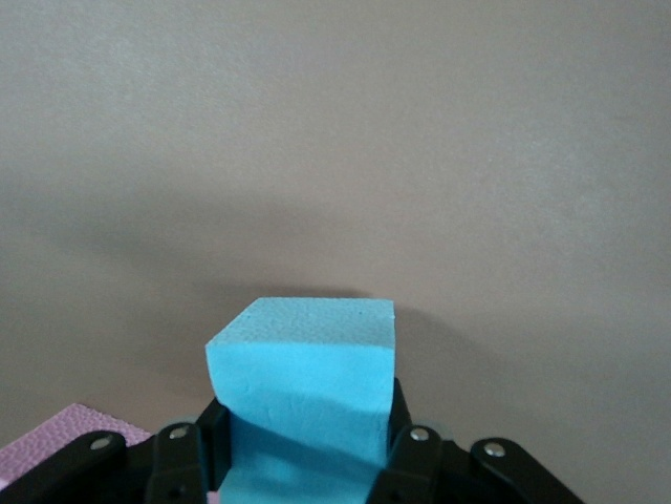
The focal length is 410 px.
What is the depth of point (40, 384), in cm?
22.5
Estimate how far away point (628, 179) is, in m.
0.181
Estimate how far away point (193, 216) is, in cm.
20.3
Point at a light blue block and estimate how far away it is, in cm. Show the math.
Location: (301, 366)
Edge pixels: (220, 401), (391, 401)
Apparent span = 391 - 220 = 171 px
Real span: about 5.6 cm
Distance from the camera = focal length * real span / apparent span = 410 * 5.6 / 171 = 13.4 cm
